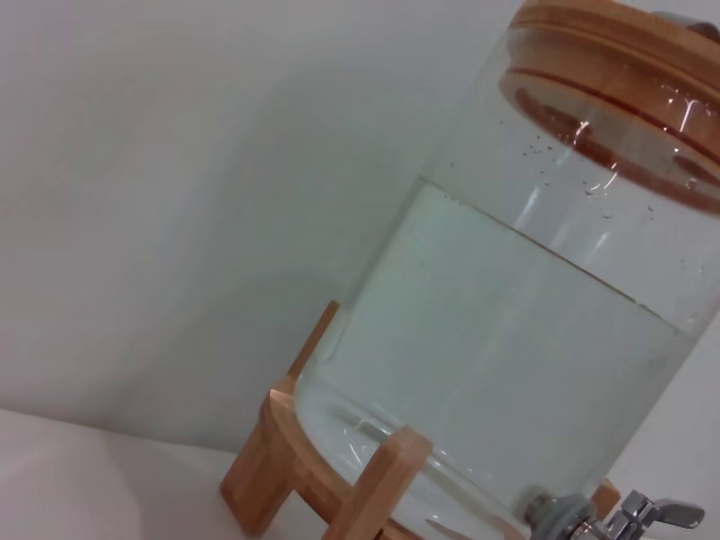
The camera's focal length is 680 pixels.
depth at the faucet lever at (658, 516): 28.7cm
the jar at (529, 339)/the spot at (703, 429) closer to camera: The jar at (529, 339)
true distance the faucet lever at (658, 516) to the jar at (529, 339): 9.4cm
